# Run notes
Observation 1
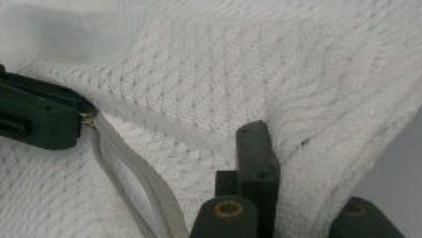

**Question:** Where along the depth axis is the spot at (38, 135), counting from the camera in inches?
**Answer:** 6.8

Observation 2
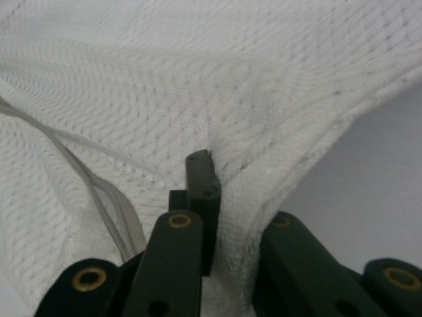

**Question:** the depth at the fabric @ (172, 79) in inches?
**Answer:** 6.7

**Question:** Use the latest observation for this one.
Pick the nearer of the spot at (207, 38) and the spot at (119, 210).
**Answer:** spot at (119, 210)

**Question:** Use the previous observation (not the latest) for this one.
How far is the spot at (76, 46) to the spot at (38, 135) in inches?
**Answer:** 3.4

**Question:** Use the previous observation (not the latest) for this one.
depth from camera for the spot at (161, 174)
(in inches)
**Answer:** 6.3

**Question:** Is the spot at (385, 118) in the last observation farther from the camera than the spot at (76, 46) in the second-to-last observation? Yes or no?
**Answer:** No.

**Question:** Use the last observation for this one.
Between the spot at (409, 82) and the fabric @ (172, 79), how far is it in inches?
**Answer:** 4.5

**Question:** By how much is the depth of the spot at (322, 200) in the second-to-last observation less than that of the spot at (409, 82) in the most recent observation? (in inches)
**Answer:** 1.3

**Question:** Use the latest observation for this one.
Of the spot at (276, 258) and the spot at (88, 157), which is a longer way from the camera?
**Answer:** spot at (88, 157)

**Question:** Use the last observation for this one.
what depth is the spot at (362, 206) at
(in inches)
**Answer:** 4.9

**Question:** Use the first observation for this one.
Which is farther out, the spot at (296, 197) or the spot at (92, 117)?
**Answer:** spot at (92, 117)

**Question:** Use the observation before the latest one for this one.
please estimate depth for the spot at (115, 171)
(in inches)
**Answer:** 7.0

